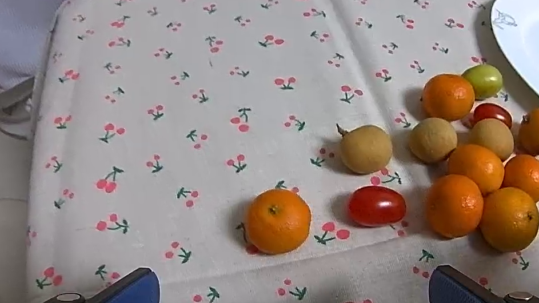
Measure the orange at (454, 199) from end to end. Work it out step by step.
Actual size ≈ 3.2 cm
Edge pixels: (454, 174), (454, 237)
Apparent size = 237 − 174 = 63 px
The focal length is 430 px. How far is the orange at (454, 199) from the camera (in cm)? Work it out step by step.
Depth = focal length × actual size ÷ apparent size = 430 × 3.2 ÷ 63 = 21.8 cm
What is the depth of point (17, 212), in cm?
59.0
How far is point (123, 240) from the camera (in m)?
0.212
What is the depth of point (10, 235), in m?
0.568
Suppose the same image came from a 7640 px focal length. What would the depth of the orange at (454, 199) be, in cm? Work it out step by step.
Depth = focal length × actual size ÷ apparent size = 7640 × 3.2 ÷ 63 = 388.1 cm
